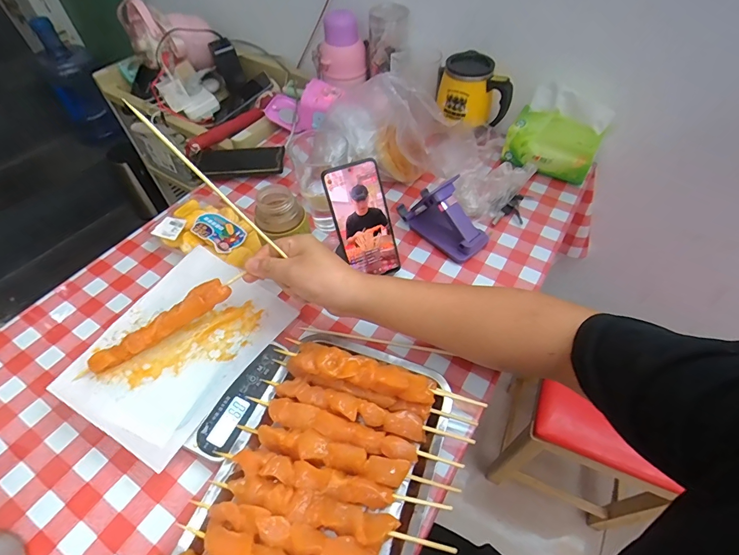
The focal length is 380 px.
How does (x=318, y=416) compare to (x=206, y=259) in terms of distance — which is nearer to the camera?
(x=318, y=416)

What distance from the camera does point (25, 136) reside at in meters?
1.508

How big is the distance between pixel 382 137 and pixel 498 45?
24.5 cm

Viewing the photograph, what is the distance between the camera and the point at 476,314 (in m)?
0.404

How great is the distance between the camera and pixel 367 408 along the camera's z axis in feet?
1.354

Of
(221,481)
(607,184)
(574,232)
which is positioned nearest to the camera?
(221,481)

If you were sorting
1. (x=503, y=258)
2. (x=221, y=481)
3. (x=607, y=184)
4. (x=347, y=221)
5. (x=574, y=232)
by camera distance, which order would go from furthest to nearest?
(x=574, y=232)
(x=607, y=184)
(x=503, y=258)
(x=347, y=221)
(x=221, y=481)

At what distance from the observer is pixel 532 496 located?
0.977 metres

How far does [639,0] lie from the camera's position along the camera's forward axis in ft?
1.113

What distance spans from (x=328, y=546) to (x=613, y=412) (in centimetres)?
27.9

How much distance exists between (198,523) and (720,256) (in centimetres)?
83.5

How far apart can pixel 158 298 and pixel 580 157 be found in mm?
645

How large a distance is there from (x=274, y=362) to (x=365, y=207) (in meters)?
0.233

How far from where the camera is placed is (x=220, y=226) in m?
0.583

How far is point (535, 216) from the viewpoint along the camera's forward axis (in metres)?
0.606

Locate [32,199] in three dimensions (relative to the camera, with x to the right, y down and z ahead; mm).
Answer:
(-1275, -295, 1528)

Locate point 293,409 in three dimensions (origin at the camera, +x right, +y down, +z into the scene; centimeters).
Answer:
(-8.1, 14.2, 41.4)

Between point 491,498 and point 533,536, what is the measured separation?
0.128 metres

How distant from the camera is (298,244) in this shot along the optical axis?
1.437ft

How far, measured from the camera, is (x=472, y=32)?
2.194ft

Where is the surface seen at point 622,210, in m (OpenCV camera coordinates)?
(0.467, -0.123, 0.687)
